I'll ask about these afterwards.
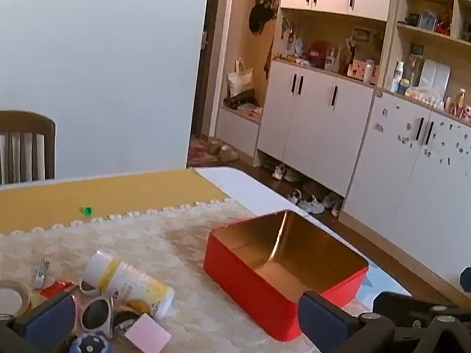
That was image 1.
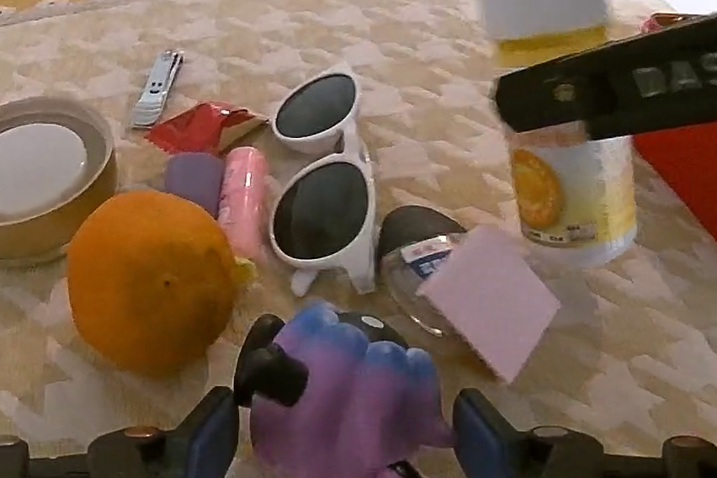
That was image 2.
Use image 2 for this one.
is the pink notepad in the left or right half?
right
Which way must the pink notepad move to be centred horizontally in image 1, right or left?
right
